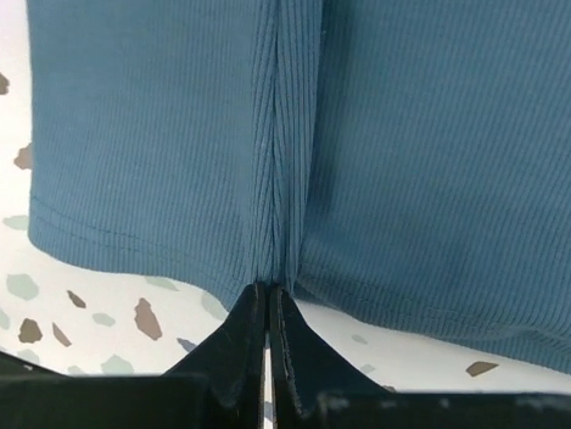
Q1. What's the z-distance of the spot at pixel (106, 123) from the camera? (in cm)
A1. The range from the camera to the spot at pixel (106, 123) is 15.8 cm.

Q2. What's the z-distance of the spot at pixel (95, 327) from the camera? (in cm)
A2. The range from the camera to the spot at pixel (95, 327) is 21.0 cm.

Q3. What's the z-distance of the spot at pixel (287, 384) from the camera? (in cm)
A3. The range from the camera to the spot at pixel (287, 384) is 7.4 cm.

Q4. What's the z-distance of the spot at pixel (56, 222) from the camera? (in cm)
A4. The range from the camera to the spot at pixel (56, 222) is 17.5 cm.

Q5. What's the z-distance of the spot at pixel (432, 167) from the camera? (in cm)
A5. The range from the camera to the spot at pixel (432, 167) is 13.9 cm.

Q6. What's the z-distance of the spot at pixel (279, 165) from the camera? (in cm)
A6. The range from the camera to the spot at pixel (279, 165) is 14.2 cm.

